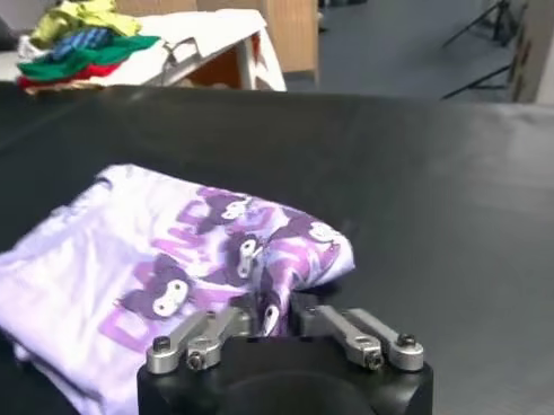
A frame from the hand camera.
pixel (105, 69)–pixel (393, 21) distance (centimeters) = 350
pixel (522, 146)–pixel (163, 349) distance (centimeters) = 38
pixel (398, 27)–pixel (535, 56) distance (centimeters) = 261
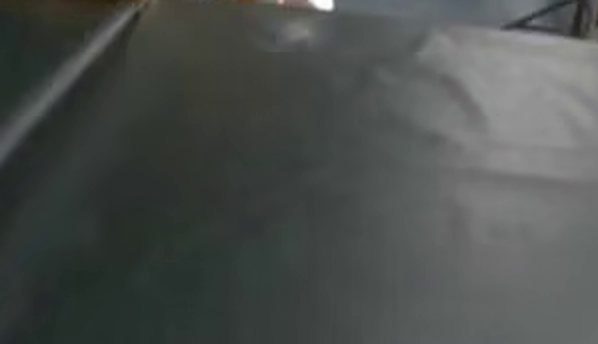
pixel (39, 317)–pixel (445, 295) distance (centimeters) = 17
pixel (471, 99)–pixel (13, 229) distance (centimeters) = 27
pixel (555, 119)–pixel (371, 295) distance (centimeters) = 20
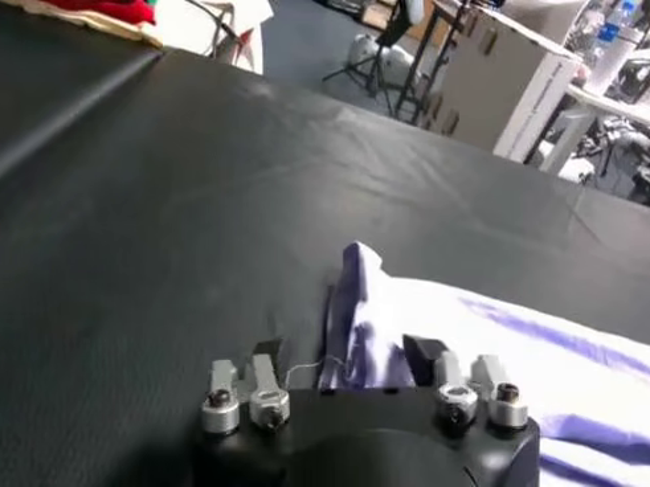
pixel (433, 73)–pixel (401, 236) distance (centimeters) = 200
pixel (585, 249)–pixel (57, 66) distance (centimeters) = 54
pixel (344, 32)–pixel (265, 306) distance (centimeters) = 495
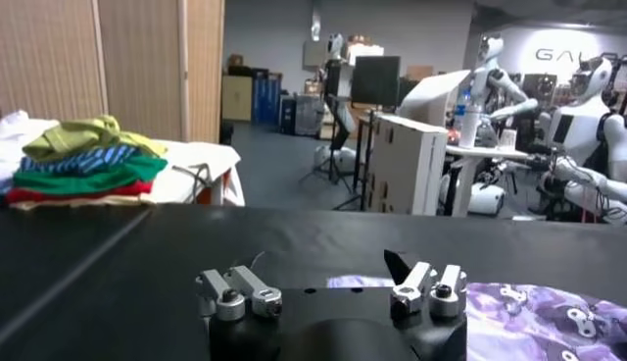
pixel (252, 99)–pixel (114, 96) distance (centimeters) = 554
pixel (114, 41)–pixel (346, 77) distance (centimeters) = 192
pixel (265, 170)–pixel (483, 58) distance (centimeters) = 247
